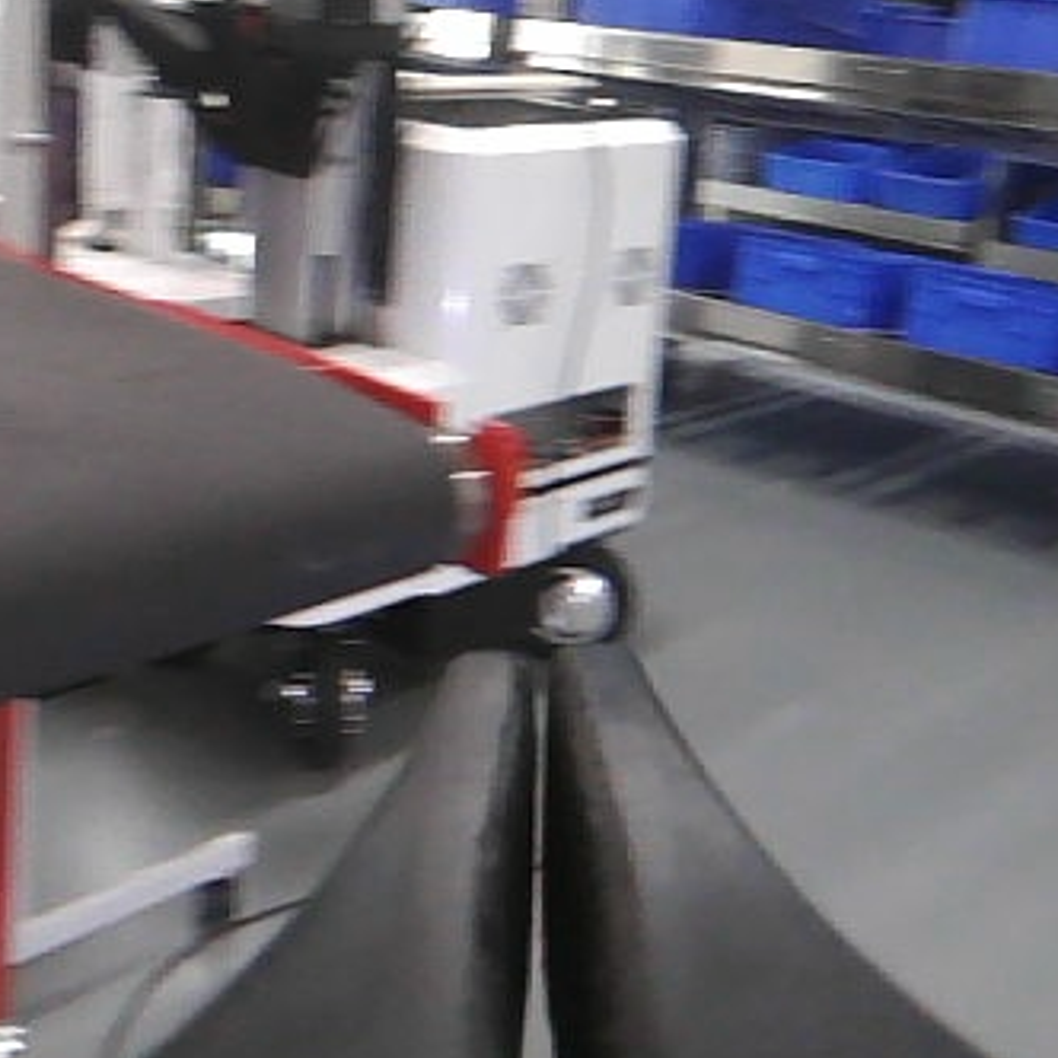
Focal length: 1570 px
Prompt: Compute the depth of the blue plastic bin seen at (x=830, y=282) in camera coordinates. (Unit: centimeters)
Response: Roughly 333.7 cm.

